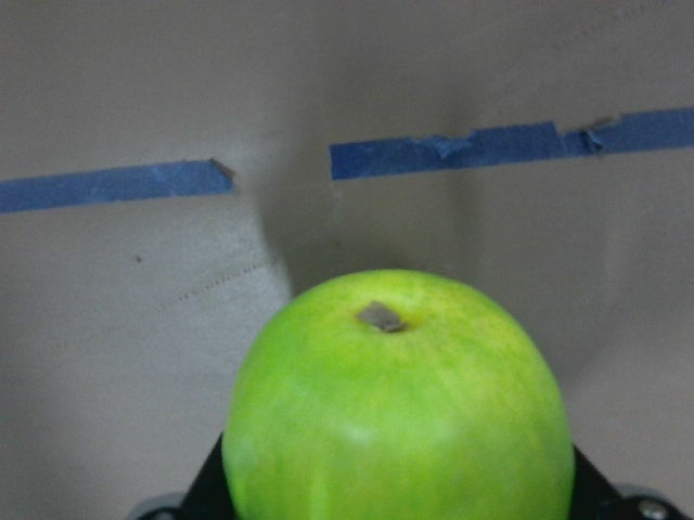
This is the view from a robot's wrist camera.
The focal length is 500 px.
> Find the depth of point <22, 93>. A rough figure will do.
0.14 meters
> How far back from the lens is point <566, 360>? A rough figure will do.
0.16 meters
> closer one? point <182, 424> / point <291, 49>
point <291, 49>
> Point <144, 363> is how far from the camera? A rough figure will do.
0.17 meters
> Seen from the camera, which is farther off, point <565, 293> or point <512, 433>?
point <565, 293>
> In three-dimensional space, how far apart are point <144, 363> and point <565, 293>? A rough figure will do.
0.14 meters
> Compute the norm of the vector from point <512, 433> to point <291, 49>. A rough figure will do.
0.10 meters
